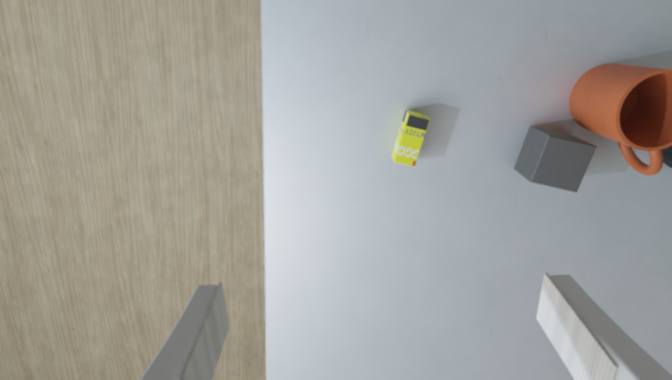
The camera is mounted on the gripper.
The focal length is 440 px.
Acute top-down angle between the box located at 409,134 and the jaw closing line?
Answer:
74 deg
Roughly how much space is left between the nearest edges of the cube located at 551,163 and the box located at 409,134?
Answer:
10.7 cm
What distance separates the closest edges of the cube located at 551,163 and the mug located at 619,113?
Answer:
1.1 cm
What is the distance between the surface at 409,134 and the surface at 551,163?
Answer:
13.8 cm
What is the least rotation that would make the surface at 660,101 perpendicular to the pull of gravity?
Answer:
90 deg
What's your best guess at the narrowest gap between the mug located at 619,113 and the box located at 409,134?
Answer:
14.5 cm
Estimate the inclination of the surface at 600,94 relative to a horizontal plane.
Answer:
90 deg
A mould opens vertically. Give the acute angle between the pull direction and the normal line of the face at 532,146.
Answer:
90 deg
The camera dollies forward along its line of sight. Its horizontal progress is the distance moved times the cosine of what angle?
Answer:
71 deg
